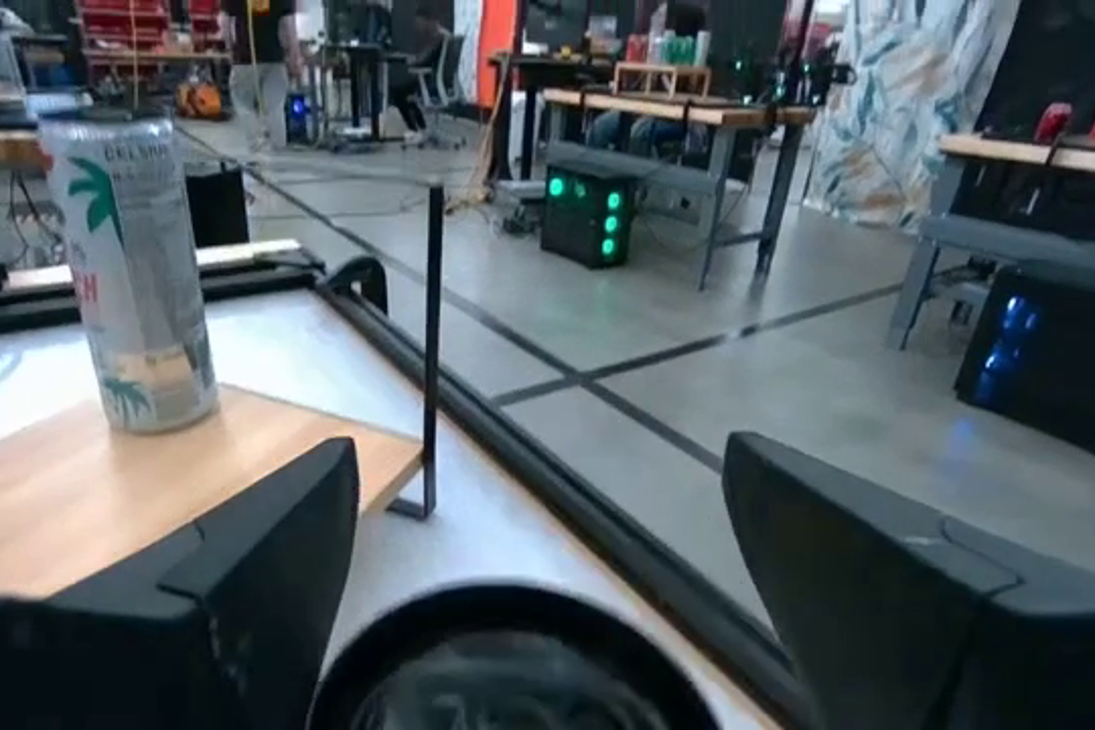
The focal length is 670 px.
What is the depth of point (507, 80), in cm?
467.7
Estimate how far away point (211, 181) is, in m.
2.589
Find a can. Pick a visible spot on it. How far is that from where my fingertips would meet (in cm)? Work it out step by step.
Where the fingertips would meet: at (542, 482), depth ~ 10.9 cm
Can: at (118, 185), depth ~ 28.7 cm
Forward = object depth - fingertip depth = 28.7 - 10.9 = 17.8 cm
Right of the fingertips ~ -16.7 cm
Down from the fingertips ~ -9.8 cm
Total distance = sqrt(forward**2 + right**2 + down**2) = sqrt(17.8**2 + (-16.7)**2 + (-9.8)**2) = 26.3 cm
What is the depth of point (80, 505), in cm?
27.9
